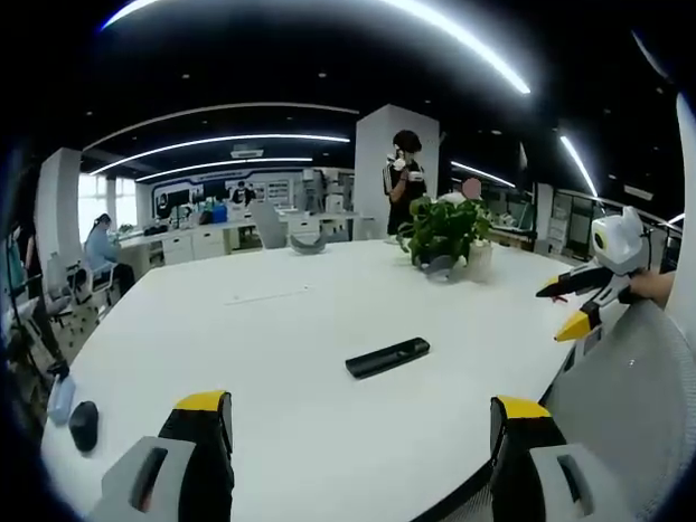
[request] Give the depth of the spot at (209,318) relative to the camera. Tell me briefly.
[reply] 47.8 cm or so.
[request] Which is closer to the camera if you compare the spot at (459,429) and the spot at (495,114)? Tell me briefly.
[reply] Pretty sure it's the spot at (459,429).
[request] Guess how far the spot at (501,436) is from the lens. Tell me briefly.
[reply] I'd say 5.6 cm.
